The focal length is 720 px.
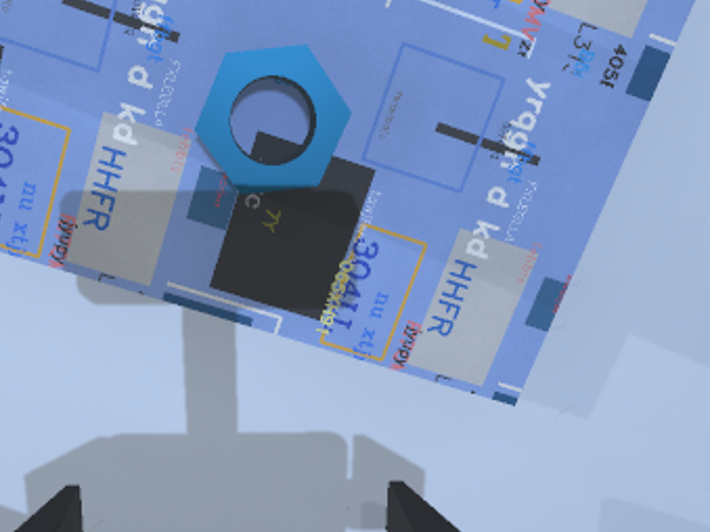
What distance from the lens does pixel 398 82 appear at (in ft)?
0.623

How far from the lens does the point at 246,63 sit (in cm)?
16.6

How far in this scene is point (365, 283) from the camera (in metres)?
0.199

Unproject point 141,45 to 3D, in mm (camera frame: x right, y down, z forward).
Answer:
(-53, -55, 178)

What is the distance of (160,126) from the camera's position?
182 millimetres

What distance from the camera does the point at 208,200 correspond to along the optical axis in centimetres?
18.8

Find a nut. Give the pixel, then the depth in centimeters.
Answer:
(323, 118), 17.2 centimeters

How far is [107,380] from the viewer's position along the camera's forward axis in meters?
0.214

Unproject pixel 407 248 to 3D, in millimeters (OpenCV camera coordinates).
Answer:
(13, -4, 199)

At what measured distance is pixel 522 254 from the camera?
0.671 feet

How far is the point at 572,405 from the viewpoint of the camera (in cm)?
24.0
